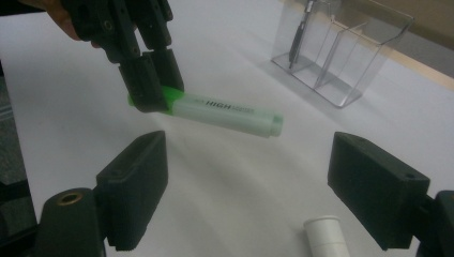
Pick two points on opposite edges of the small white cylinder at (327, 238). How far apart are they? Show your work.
Actual size ≈ 2.5 cm
Opposite edges: (308, 244), (343, 234)
Apparent size = sqrt((343 - 308)^2 + (244 - 234)^2) = 36 px
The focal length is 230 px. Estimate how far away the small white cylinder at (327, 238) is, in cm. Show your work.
Depth = focal length * actual size / apparent size = 230 * 2.5 / 36 = 16.0 cm
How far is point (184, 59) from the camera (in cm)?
32.6
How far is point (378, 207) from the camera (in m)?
0.07
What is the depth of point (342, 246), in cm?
15.5
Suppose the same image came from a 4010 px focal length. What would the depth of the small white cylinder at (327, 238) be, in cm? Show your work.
Depth = focal length * actual size / apparent size = 4010 * 2.5 / 36 = 278.5 cm
